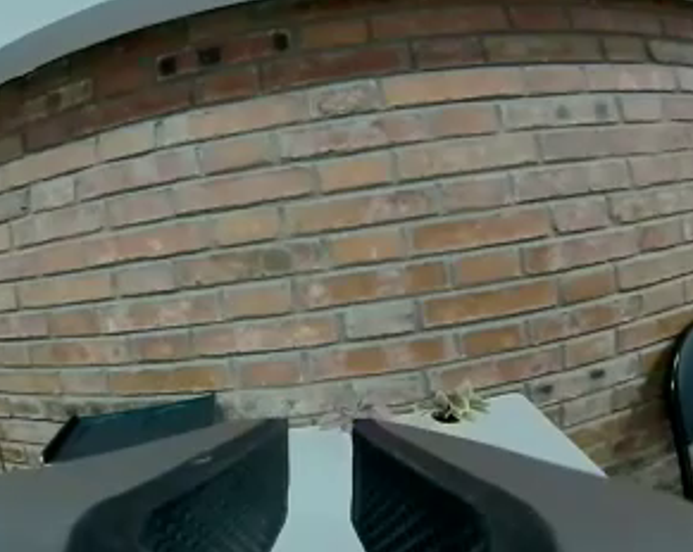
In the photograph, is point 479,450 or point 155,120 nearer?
point 479,450

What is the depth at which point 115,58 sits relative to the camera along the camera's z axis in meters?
0.501

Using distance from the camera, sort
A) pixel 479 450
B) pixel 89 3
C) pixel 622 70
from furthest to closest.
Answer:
pixel 622 70 → pixel 89 3 → pixel 479 450

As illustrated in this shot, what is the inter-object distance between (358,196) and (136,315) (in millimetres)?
425

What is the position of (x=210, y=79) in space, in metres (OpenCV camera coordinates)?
(-0.221, -0.320, 0.512)

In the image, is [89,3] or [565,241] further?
[565,241]

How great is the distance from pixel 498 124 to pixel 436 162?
4.94 inches

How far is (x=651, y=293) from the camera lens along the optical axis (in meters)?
0.569

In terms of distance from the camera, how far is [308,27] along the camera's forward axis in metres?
0.502

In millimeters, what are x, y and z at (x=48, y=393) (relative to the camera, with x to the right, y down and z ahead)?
(-593, 251, 582)

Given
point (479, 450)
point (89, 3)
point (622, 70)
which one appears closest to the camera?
point (479, 450)

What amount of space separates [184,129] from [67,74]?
0.290 m

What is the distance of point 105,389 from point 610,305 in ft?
3.046

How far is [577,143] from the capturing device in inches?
20.97

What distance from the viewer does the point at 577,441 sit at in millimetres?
606

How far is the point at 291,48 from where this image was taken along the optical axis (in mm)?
508

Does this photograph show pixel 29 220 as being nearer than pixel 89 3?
No

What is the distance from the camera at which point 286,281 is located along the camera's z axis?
557 mm

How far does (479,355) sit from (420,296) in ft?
0.478

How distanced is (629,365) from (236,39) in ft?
3.012

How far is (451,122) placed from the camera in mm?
528

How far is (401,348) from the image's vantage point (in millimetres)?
572

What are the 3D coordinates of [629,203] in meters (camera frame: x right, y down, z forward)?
(0.510, -0.120, 0.547)
